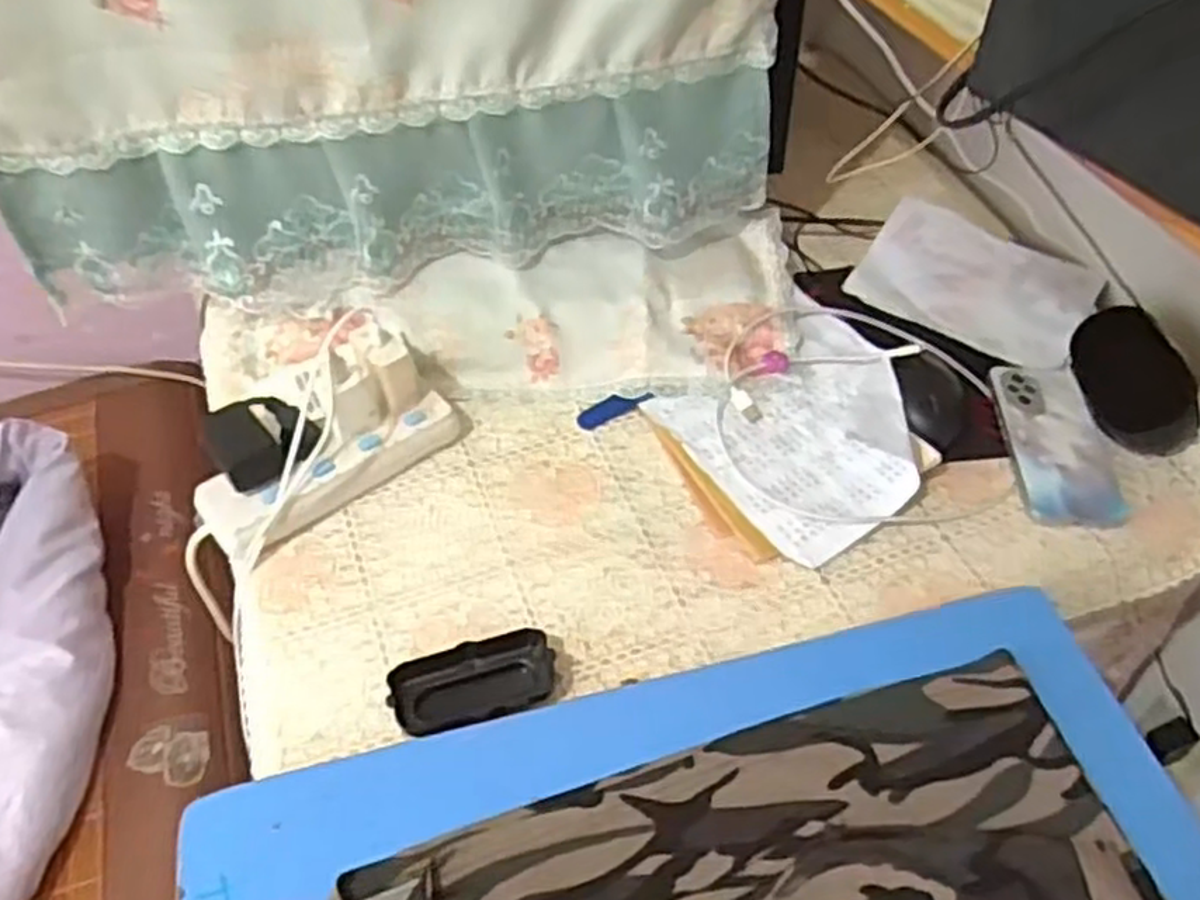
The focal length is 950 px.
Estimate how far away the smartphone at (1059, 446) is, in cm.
79.1
